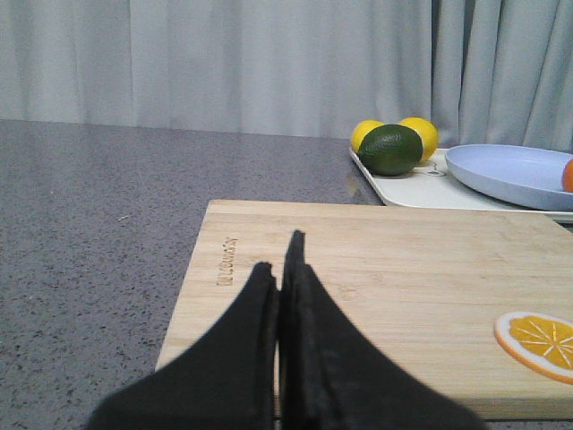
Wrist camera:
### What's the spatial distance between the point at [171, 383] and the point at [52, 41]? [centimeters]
Approximately 78.2 cm.

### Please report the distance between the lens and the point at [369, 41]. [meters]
Approximately 0.735 m.

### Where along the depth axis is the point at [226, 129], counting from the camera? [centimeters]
Approximately 77.3 cm.

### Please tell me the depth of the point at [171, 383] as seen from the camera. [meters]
Approximately 0.061 m.

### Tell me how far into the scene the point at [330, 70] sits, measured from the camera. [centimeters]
Approximately 74.8 cm.

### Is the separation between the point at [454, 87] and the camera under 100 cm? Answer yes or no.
Yes.

